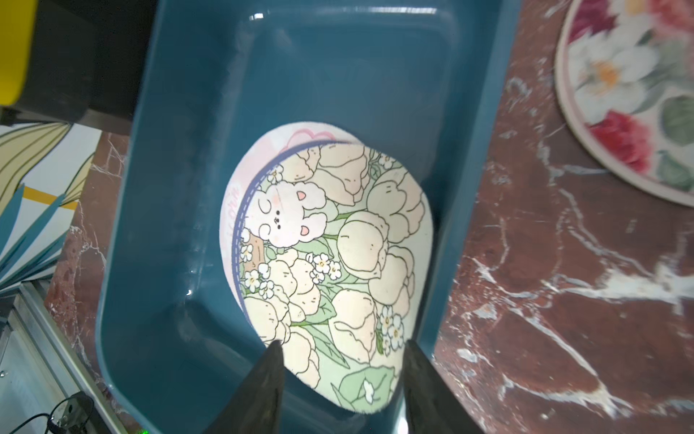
The floral coaster at (625,50) is, relative to the gripper in this image, on the right.
Looking at the image, the floral coaster at (625,50) is positioned relative to the tulip bunny coaster at (326,249) in this vertical direction: up.
For the floral coaster at (625,50) to get to the tulip bunny coaster at (326,249), it must be dragged across the image to the left.
